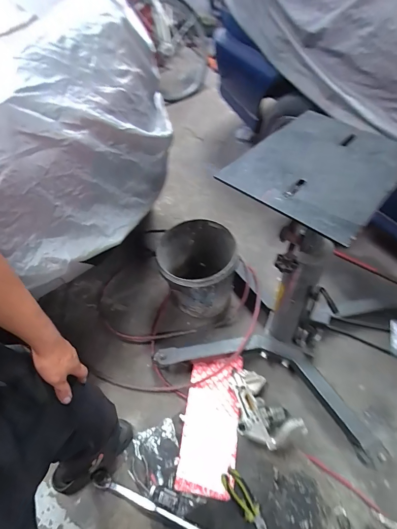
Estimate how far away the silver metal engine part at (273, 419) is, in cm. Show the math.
Endpoints: (230, 379), (287, 441)
Physical size ≈ 28.9 cm
Size in the image = √((287 - 230)² + (441 - 379)²) = 84 px
Focal length ≈ 310 px
Distance from the camera = focal length × physical size / size in the image = 310 × 28.9 / 84 = 106.7 cm
